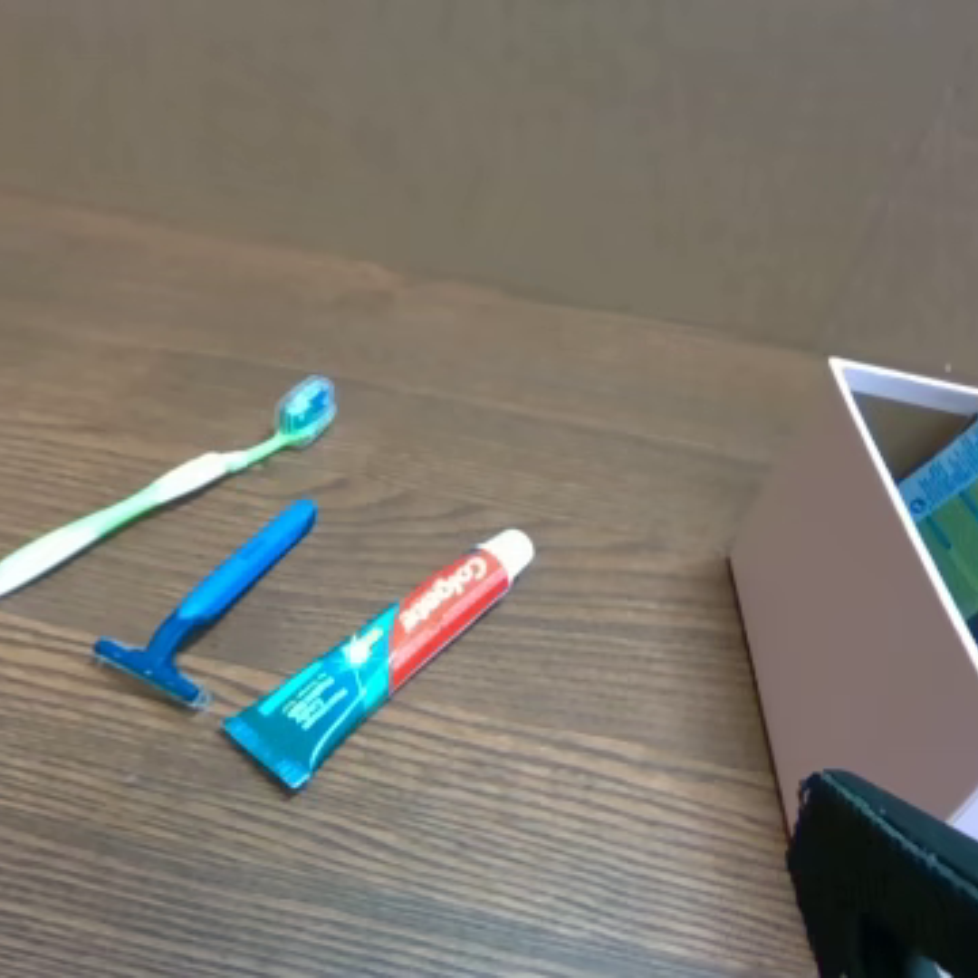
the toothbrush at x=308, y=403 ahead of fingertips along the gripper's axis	322 mm.
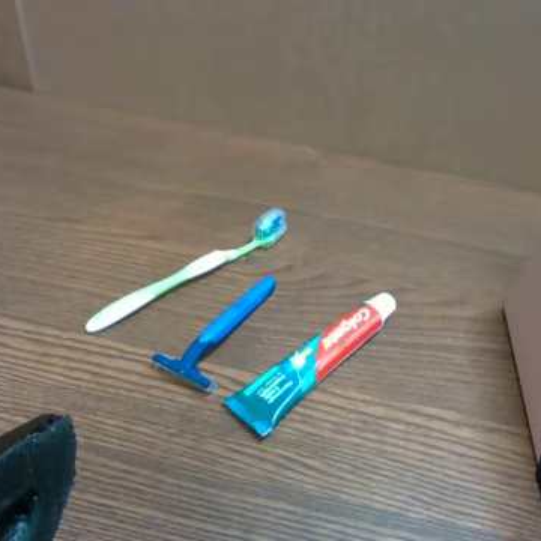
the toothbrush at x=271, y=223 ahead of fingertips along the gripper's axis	321 mm.
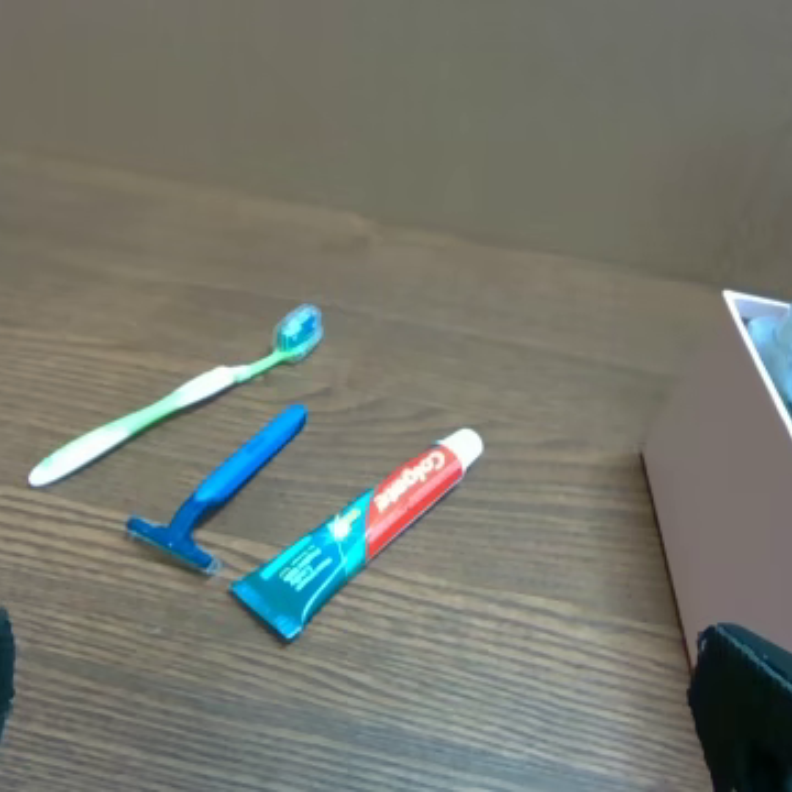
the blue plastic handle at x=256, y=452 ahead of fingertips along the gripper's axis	218 mm.
